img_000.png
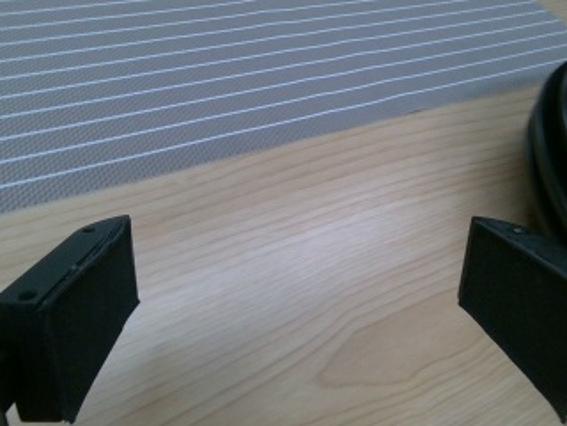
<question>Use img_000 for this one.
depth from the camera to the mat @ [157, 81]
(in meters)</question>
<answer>0.190</answer>
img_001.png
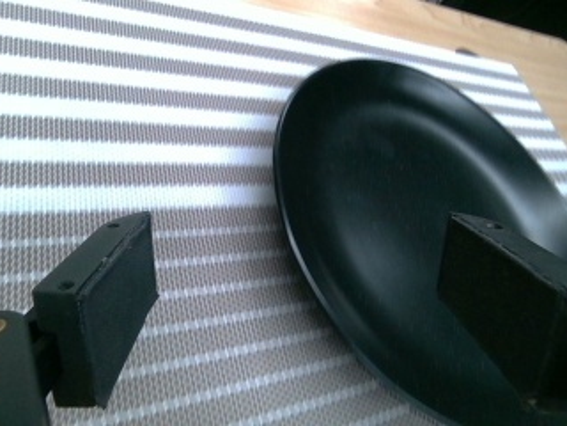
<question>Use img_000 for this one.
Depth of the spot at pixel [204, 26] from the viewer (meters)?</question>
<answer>0.219</answer>
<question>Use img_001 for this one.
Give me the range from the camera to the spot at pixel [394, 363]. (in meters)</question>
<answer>0.163</answer>
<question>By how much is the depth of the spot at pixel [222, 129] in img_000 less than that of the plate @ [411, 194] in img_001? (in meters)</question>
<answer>0.048</answer>
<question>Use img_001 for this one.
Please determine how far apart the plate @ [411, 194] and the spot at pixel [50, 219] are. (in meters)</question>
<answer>0.189</answer>
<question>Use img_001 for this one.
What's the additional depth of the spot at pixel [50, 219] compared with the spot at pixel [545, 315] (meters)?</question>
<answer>0.065</answer>
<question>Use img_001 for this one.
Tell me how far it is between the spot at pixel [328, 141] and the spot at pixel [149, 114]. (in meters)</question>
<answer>0.095</answer>
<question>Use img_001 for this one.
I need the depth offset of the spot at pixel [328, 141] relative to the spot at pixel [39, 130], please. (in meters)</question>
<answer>0.064</answer>
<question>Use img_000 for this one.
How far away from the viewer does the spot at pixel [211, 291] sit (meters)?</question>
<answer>0.144</answer>
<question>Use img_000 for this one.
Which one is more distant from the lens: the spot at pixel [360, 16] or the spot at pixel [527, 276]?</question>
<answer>spot at pixel [360, 16]</answer>
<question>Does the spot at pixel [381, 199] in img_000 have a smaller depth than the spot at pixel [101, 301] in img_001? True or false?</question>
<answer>False.</answer>
